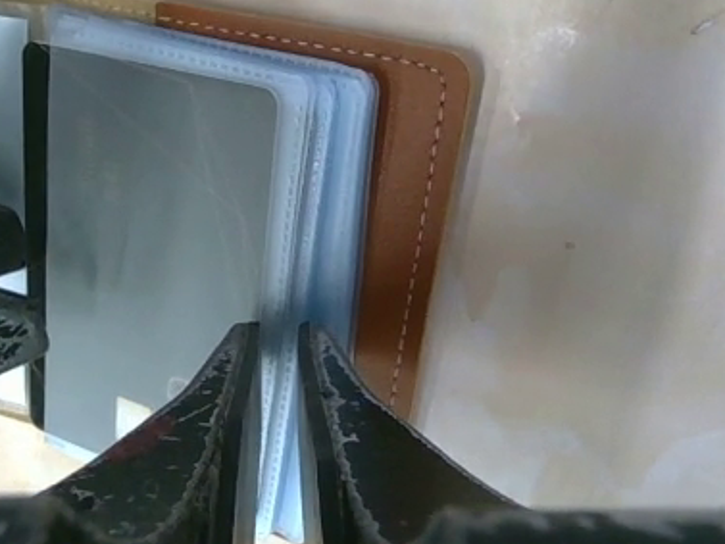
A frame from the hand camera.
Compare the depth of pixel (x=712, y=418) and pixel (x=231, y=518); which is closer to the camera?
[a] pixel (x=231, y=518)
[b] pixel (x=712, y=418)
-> a
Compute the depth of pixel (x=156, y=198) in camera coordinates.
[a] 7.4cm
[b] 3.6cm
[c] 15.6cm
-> c
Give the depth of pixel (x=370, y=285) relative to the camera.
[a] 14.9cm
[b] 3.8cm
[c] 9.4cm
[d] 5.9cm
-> a
